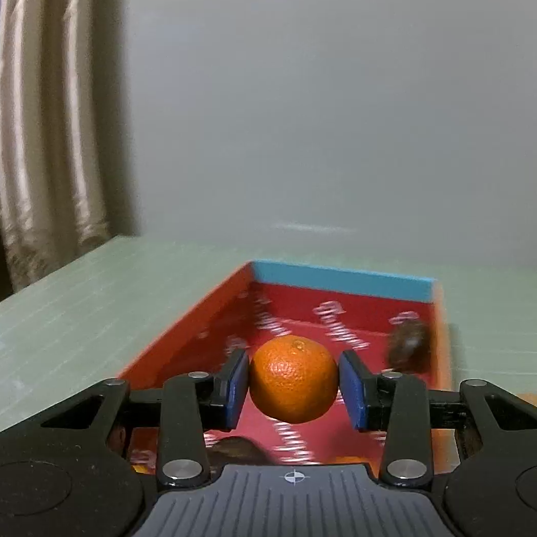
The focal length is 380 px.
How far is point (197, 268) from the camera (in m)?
0.479
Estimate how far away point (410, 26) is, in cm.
42.8
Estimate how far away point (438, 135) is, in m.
0.470
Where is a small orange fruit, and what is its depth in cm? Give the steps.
Location: (293, 373)
Edges: (284, 421), (302, 337)
Size in the image = √((302 − 284)² + (421 − 337)²) = 86 px
Real size ≈ 3.1 cm
Distance = focal length × real size / size in the image = 380 × 3.1 / 86 = 13.7 cm
